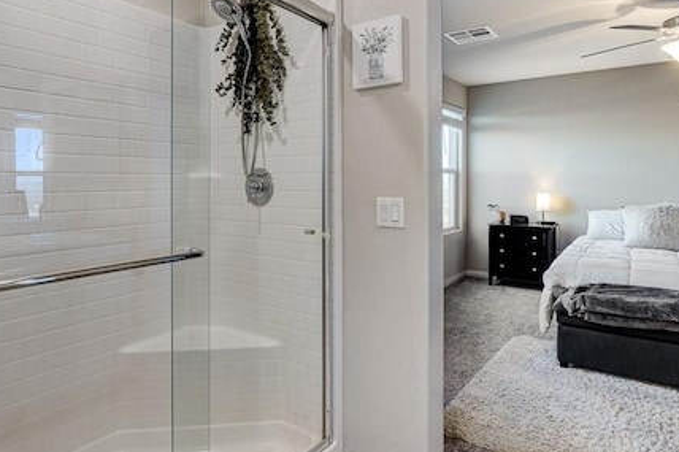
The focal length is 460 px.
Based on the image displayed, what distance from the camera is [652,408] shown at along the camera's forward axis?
264cm

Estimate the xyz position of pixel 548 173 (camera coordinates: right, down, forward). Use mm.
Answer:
(2434, -635, 5530)

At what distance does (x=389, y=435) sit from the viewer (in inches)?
73.5

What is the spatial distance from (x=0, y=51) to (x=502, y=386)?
2975 mm

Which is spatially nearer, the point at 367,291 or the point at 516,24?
the point at 367,291

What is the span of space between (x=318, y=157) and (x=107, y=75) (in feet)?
3.35

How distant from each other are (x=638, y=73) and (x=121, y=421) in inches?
224

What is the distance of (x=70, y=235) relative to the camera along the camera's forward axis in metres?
1.86

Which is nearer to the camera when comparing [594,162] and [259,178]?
[259,178]

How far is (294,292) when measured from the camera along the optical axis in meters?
2.11

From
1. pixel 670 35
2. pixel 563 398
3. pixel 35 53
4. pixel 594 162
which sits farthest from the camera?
pixel 594 162

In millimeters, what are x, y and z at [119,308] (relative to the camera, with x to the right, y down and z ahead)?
(-1006, 372, 2057)

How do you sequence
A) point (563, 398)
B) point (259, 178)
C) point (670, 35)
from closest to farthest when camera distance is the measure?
point (259, 178) → point (563, 398) → point (670, 35)

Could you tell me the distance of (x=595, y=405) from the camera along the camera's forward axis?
8.67 ft

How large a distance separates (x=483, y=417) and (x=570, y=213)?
12.3ft

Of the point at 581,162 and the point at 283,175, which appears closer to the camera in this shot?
the point at 283,175

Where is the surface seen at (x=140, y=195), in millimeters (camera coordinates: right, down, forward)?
(-956, -147, 2124)

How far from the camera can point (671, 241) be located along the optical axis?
164 inches

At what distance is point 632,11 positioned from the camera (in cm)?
339

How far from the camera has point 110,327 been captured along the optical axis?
202cm

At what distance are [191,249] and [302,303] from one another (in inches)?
21.6

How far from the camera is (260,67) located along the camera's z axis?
6.79ft

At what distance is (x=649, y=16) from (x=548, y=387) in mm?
2854
